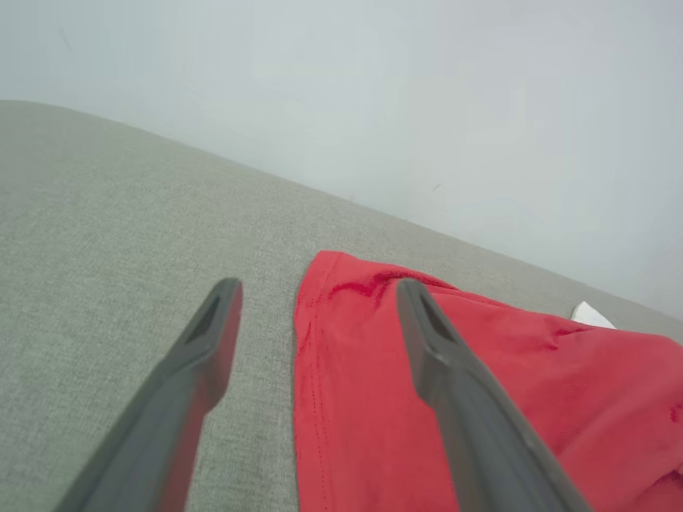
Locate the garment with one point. (x=352, y=422)
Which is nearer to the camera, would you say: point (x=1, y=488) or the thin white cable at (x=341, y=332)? Not visible
